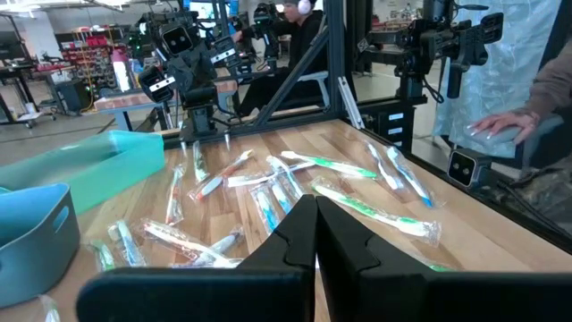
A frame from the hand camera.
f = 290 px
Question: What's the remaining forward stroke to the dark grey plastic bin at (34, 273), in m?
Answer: 0.150 m

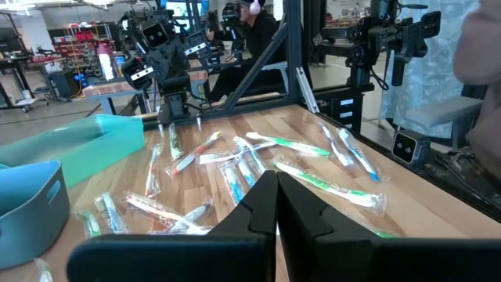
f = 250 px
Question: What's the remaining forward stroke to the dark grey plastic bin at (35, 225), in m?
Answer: 0.158 m

